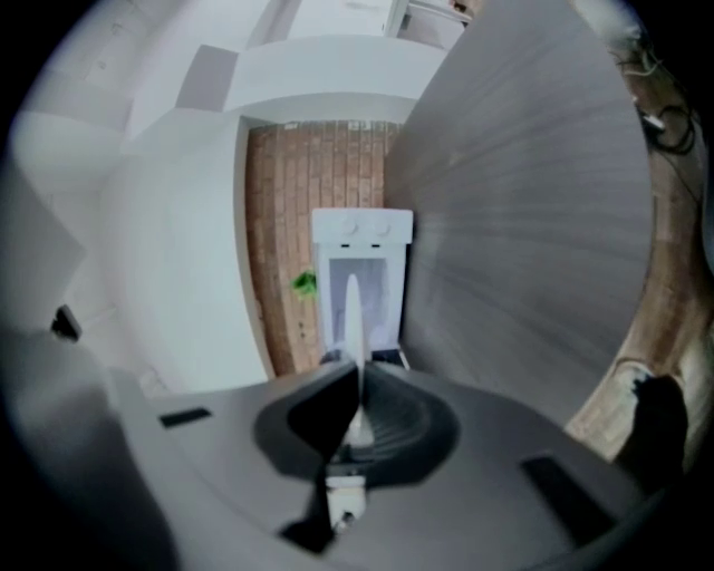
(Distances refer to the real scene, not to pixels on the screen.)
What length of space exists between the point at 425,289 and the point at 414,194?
0.245 m

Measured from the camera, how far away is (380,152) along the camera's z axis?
0.679 meters

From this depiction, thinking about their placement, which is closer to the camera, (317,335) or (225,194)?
(225,194)

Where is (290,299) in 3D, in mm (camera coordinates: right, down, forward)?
(-374, 96, 856)

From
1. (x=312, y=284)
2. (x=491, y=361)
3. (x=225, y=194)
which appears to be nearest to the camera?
(x=491, y=361)

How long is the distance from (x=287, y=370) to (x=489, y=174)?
50.83 inches

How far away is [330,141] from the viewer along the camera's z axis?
64.9cm

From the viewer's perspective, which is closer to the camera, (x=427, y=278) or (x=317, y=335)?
(x=427, y=278)

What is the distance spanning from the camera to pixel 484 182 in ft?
0.557

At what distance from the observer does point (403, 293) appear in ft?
1.657

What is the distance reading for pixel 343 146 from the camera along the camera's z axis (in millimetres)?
662

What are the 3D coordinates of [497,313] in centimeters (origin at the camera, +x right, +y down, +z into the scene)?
(16.3, 3.9, 16.8)

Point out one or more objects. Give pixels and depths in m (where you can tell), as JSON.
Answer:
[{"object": "microwave", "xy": [363, 239], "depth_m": 0.393}, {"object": "plate", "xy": [350, 307]}]

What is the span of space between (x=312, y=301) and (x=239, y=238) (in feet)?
1.554

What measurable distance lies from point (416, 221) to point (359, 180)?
1.546 ft

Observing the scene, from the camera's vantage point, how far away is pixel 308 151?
25.82 inches

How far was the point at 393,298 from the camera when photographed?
0.486 m

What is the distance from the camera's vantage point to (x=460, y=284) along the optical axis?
24.3cm
